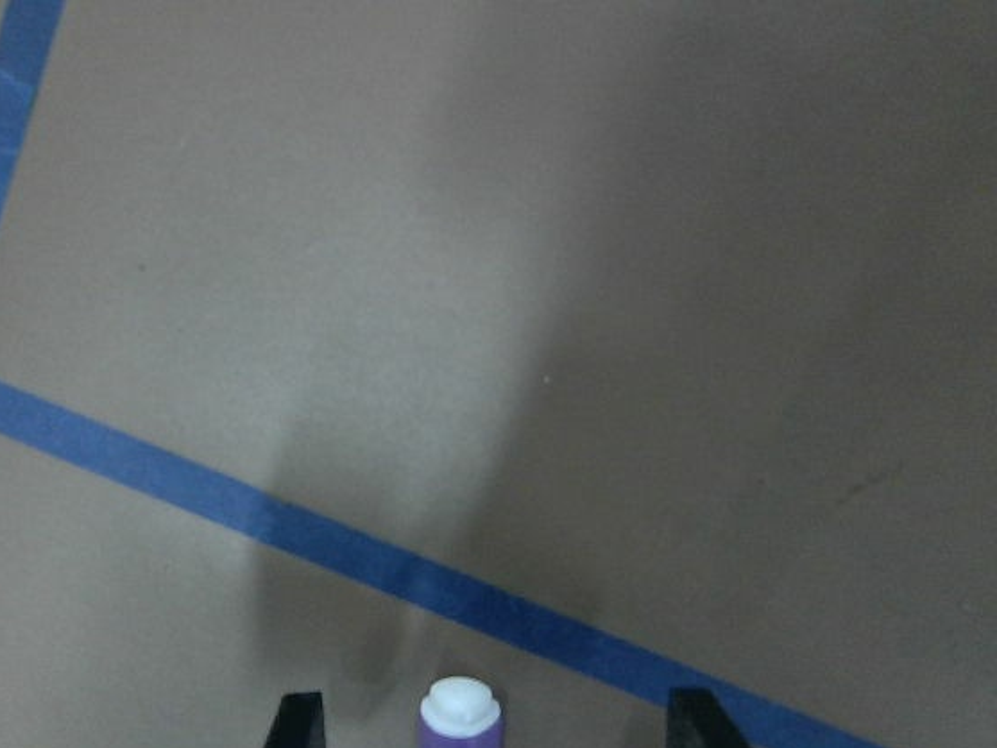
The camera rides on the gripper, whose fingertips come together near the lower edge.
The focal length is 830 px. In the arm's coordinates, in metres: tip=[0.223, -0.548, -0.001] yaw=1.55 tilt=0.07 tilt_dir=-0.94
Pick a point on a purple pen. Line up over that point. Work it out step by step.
Purple pen: pixel (462, 725)
Going straight down, the gripper lands at: (493, 730)
Offset right in the picture ≈ -0.006 m
Offset up in the picture ≈ 0.003 m
Picture right, in the arm's axes = (cos(yaw), sin(yaw)) = (cos(1.55), sin(1.55)) = (0.021, 1.000)
Picture up, in the arm's axes = (-sin(yaw), cos(yaw)) = (-1.000, 0.021)
Move = offset right × picture right + offset up × picture up = -0.006 × (0.021, 1.000) + 0.003 × (-1.000, 0.021) = (-0.003, -0.006) m
New position = tip + move = (0.223, -0.548) + (-0.003, -0.006) = (0.220, -0.554) m
Length of the move = √((-0.003)² + (-0.006)²) = 0.007 m
Lined up before the move (within 0.02 m)? 0.007 < 0.02, so yes
